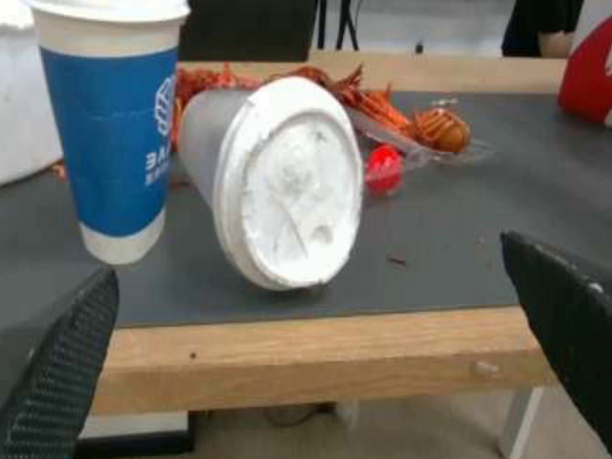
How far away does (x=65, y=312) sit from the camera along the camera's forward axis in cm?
9.1

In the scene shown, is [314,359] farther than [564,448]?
No

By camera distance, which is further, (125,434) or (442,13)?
(442,13)

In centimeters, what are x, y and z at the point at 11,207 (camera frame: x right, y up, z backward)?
(-20.7, 1.1, -30.5)

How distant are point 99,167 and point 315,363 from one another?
136 mm

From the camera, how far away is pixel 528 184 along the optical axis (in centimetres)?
40.1

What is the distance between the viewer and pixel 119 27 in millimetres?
210

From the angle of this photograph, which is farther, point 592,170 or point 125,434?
point 125,434

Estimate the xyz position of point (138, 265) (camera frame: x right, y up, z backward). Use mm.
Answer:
(-100, -16, -266)

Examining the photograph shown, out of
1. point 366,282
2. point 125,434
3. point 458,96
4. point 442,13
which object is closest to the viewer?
point 366,282

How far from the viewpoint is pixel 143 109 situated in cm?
23.6

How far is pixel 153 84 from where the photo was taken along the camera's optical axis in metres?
0.235

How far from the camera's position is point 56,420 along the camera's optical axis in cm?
8.4

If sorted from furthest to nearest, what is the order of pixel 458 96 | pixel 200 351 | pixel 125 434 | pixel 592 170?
1. pixel 125 434
2. pixel 458 96
3. pixel 592 170
4. pixel 200 351

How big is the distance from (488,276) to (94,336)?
0.243m

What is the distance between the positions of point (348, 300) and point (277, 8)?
0.525 metres

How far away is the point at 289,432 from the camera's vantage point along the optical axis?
1211mm

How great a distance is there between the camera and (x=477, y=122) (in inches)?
21.13

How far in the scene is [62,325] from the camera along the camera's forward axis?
88 mm

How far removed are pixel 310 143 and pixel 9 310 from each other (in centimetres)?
17.0

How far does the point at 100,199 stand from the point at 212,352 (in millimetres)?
92

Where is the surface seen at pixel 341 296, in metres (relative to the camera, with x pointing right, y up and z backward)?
(0.019, -0.028, -0.259)

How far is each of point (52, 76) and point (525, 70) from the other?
2.536 ft
